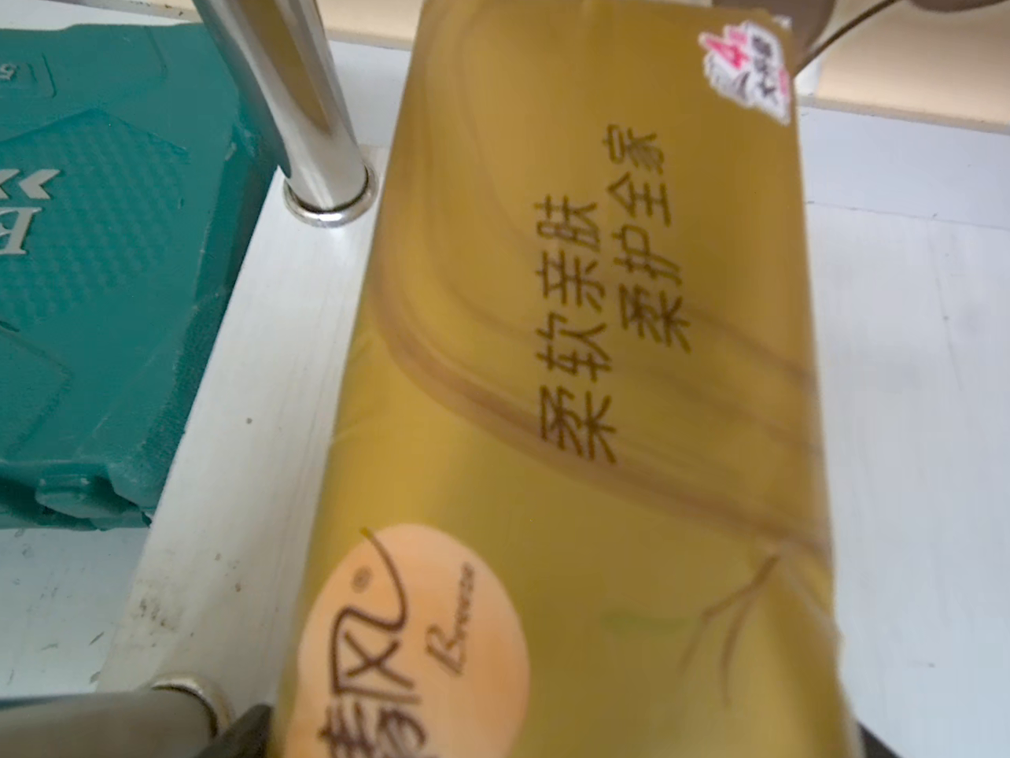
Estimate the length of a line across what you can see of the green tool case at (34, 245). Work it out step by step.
True size ≈ 18.1 cm
Endpoints: (34, 31), (34, 524)
Size in the image = 524 − 31 = 493 px
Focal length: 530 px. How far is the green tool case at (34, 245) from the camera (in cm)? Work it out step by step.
Distance from the camera = focal length × true size / size in the image = 530 × 18.1 / 493 = 19.5 cm
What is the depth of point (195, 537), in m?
0.14
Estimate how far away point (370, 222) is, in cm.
17.6
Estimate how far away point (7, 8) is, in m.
0.29
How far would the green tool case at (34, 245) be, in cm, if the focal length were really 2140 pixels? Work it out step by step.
Distance from the camera = focal length × true size / size in the image = 2140 × 18.1 / 493 = 78.6 cm
